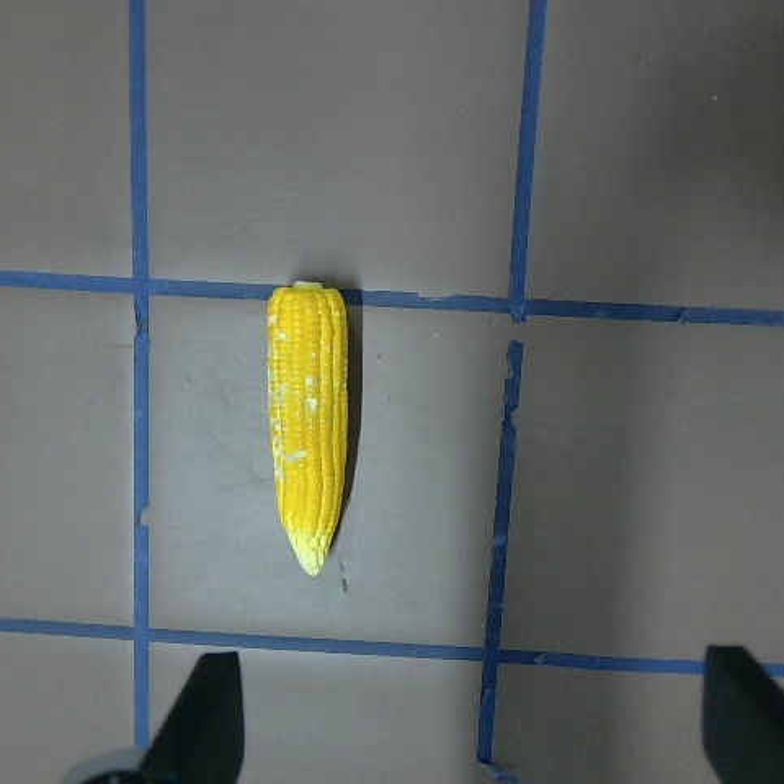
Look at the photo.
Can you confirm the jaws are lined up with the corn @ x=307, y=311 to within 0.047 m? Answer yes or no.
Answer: No
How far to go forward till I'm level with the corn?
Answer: The axial distance from the jaws to the corn is 0.300 m.
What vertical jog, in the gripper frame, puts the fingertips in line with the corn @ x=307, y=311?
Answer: The up/down move of the end effector in its own frame that lines it up with the corn @ x=307, y=311 is 0.076 m up.
